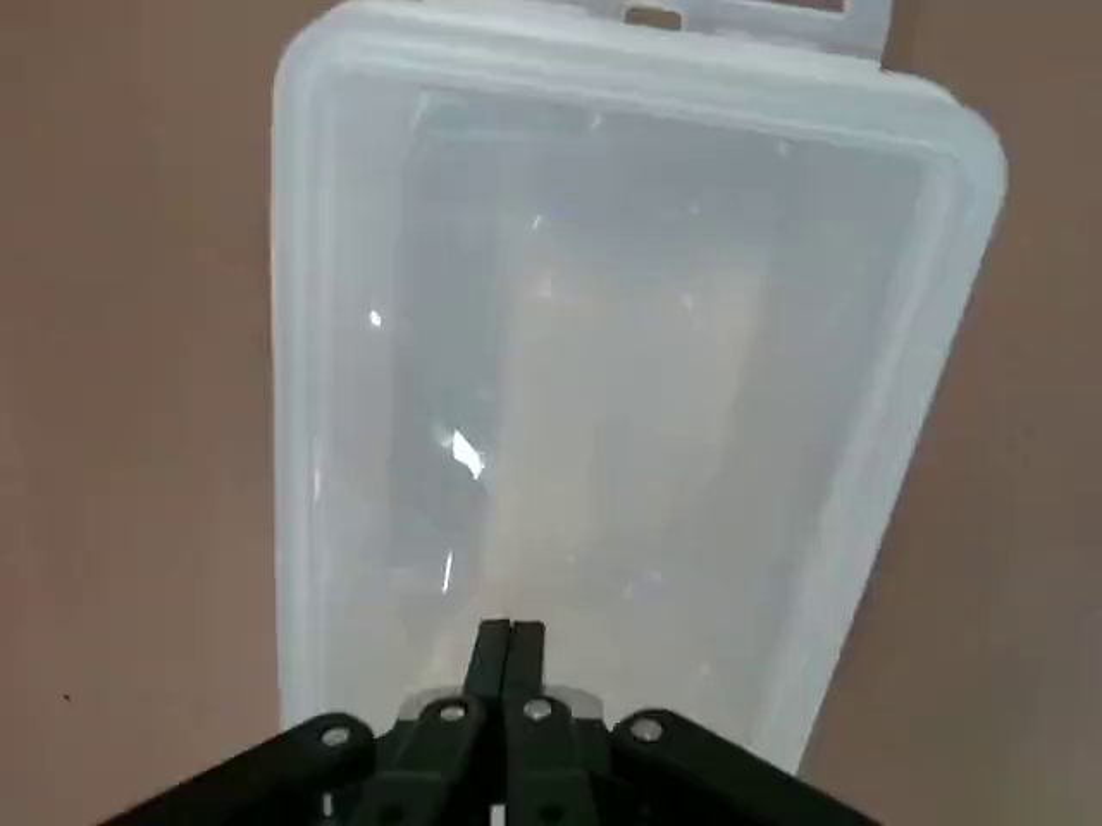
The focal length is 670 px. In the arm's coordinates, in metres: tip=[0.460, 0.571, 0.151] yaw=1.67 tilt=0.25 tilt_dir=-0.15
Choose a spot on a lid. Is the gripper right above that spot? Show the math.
Lid: at (603, 379)
Going straight down, the gripper lands at: (552, 442)
Error right in the picture ≈ 0.021 m
Error up in the picture ≈ 0.026 m
Picture right, in the arm's axes = (cos(yaw), sin(yaw)) = (cos(1.67), sin(1.67)) = (-0.099, 0.995)
Picture up, in the arm's axes = (-sin(yaw), cos(yaw)) = (-0.995, -0.099)
Move = error right · picture right + error up · picture up = 0.021 · (-0.099, 0.995) + 0.026 · (-0.995, -0.099) = (-0.028, 0.018) m
New position = tip + move = (0.460, 0.571) + (-0.028, 0.018) = (0.432, 0.589) m
Distance to move = √((-0.028)² + 0.018²) = 0.033 m
Lined up (within 0.02 m)? 0.033 ≥ 0.02, so no
